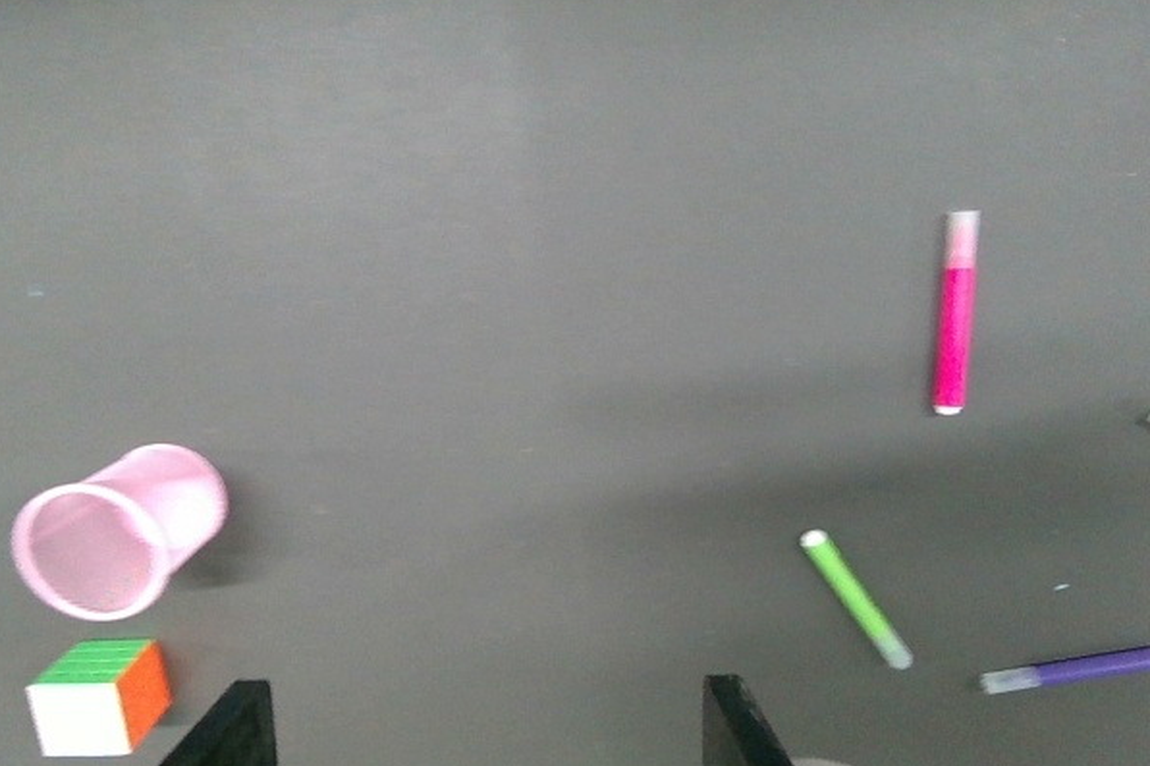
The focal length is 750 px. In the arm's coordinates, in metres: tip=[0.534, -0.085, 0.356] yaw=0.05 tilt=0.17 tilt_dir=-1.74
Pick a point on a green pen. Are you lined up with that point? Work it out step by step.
Green pen: pixel (822, 550)
Going straight down, the gripper lands at: (542, 402)
Offset right in the picture ≈ 0.198 m
Offset up in the picture ≈ -0.109 m
Picture right, in the arm's axes = (cos(yaw), sin(yaw)) = (cos(0.05), sin(0.05)) = (0.999, 0.050)
Picture up, in the arm's axes = (-sin(yaw), cos(yaw)) = (-0.050, 0.999)
Move = offset right · picture right + offset up · picture up = 0.198 · (0.999, 0.050) + (-0.109) · (-0.050, 0.999) = (0.203, -0.099) m
Goal = tip + move = (0.534, -0.085) + (0.203, -0.099) = (0.737, -0.184) m
Length of the move = √(0.203² + (-0.099)²) = 0.226 m
Lined up (within 0.02 m)? 0.226 ≥ 0.02, so no
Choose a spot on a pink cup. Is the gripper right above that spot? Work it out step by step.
Pink cup: pixel (97, 543)
Going straight down, the gripper lands at: (542, 402)
Offset right in the picture ≈ -0.304 m
Offset up in the picture ≈ -0.083 m
Picture right, in the arm's axes = (cos(yaw), sin(yaw)) = (cos(0.05), sin(0.05)) = (0.999, 0.050)
Picture up, in the arm's axes = (-sin(yaw), cos(yaw)) = (-0.050, 0.999)
Move = offset right · picture right + offset up · picture up = -0.304 · (0.999, 0.050) + (-0.083) · (-0.050, 0.999) = (-0.300, -0.098) m
Goal = tip + move = (0.534, -0.085) + (-0.300, -0.098) = (0.234, -0.183) m
Length of the move = √((-0.300)² + (-0.098)²) = 0.316 m
Lined up (within 0.02 m)? 0.316 ≥ 0.02, so no
